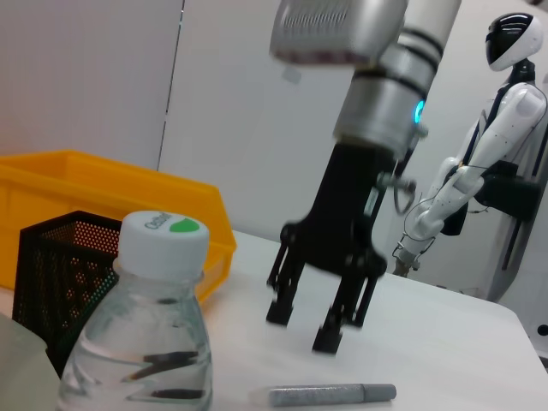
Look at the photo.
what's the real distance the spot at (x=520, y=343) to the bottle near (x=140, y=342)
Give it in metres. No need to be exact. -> about 0.55 metres
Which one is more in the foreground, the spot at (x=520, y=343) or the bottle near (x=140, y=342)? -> the bottle near (x=140, y=342)
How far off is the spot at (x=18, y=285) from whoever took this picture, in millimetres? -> about 355 millimetres
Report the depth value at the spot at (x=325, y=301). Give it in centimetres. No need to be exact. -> about 60 centimetres
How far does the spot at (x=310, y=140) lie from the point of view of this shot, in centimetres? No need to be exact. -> about 79 centimetres
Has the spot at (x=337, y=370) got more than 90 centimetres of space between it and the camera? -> no
